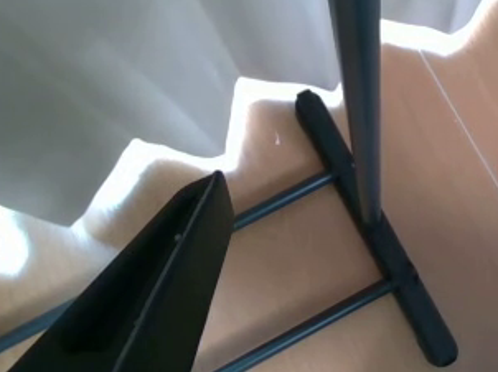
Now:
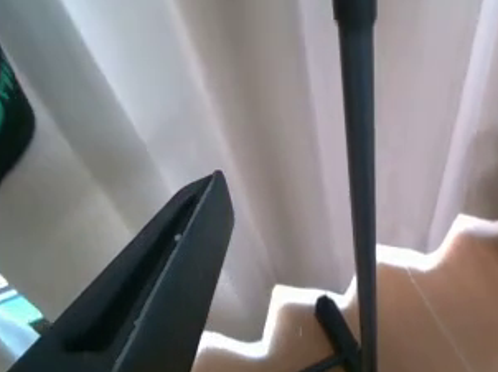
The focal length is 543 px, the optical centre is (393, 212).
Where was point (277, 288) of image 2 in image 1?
[242, 83]
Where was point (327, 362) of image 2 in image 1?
[313, 182]
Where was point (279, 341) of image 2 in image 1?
[249, 151]
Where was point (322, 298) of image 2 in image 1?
[304, 94]
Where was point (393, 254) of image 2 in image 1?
[403, 33]
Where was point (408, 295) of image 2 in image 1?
[421, 88]
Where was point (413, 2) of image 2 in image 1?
out of view
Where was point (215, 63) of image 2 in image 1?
out of view
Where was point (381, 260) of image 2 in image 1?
[383, 40]
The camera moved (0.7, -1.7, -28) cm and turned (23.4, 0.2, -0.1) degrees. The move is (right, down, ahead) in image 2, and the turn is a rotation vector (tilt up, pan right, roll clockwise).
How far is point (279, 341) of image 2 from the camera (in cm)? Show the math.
Match in image 1: (249, 151)
Lens distortion: small
With the camera's turn undone = (249, 151) rotated by (-23.4, -0.2, 0.1) degrees = (241, 378)
Parallax in x = 241 - 279 = -38 px
Pixels from centre = 241 - 393 = -152 px
Depth = (focal length × move right - pixels from centre × move ahead) / parallax = (543 × 0.7 - (-152) × (-28)) / (-38) = (380.1 - 4256) / (-38) = -3875.9 / (-38) = 102.0 cm
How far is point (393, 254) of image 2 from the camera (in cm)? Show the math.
Match in image 1: (403, 33)
Lens distortion: small
With the camera's turn undone = (403, 33) rotated by (-23.4, -0.2, 0.1) degrees = (401, 261)
Parallax in x = 401 - 393 = 8 px, too small to triangulate
Estimated depth ≈ 111.6 cm
